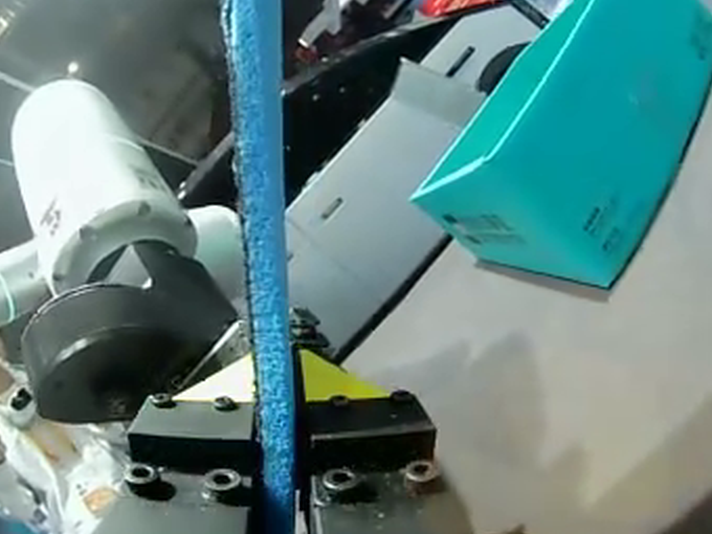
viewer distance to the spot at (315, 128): 2.60 m
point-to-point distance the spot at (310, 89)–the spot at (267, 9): 2.66 m
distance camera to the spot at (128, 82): 4.52 m
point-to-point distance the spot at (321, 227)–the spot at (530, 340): 2.24 m
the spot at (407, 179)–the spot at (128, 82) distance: 3.98 m
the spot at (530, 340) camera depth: 0.36 m
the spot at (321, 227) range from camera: 2.55 m
